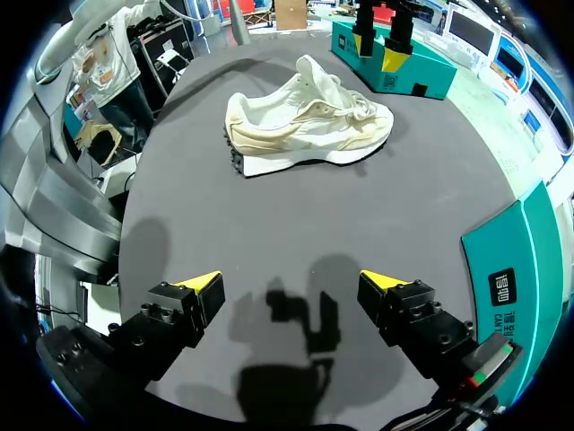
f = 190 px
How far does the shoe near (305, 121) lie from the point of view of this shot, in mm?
About 222 mm from the camera.
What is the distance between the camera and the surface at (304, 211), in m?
I'd estimate 0.267 m.
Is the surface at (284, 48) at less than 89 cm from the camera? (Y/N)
Y
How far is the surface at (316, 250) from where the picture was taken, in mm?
That's 242 mm.
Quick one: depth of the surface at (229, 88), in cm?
The surface at (229, 88) sits about 44.1 cm away.
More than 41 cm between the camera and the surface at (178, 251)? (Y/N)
N
